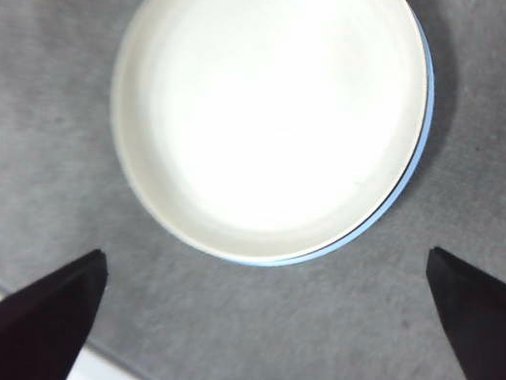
How should the jaws travel relative to themselves to get to the white plate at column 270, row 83 in centimetres? -> right by 0.2cm, up by 1.2cm and forward by 18.8cm
